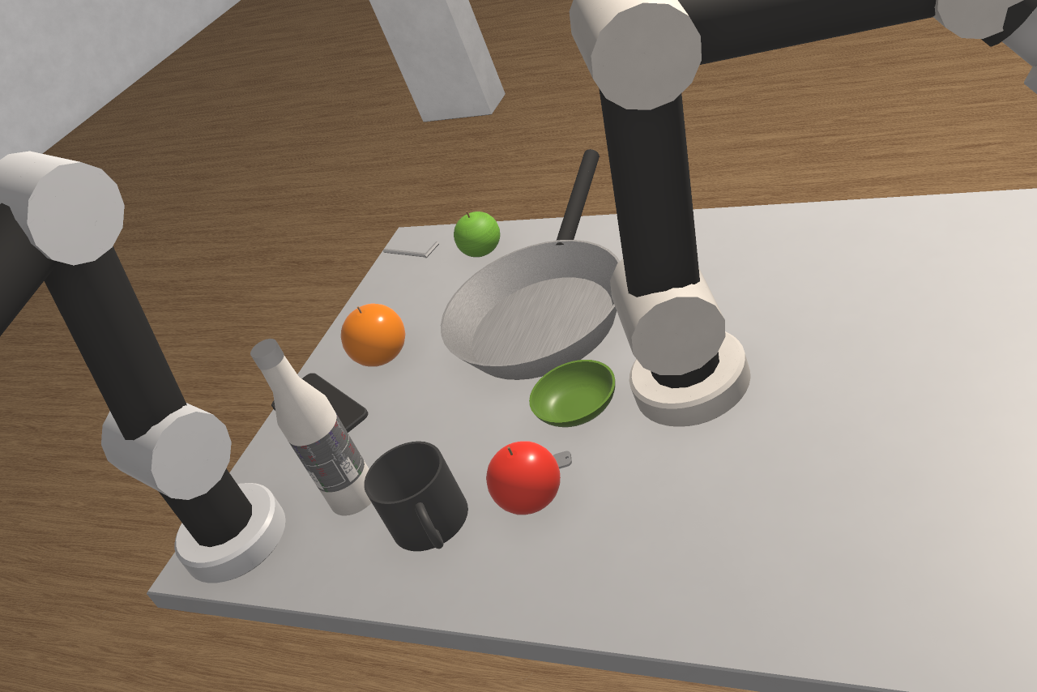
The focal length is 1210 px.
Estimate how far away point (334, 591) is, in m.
1.294
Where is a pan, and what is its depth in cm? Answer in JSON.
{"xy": [536, 301], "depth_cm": 156.5}
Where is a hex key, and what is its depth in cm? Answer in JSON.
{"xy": [413, 254], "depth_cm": 175.7}
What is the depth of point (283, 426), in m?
1.304
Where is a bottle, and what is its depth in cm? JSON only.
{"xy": [314, 432], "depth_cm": 130.3}
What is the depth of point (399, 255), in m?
1.776
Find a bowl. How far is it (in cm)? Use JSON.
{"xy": [573, 393], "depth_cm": 140.1}
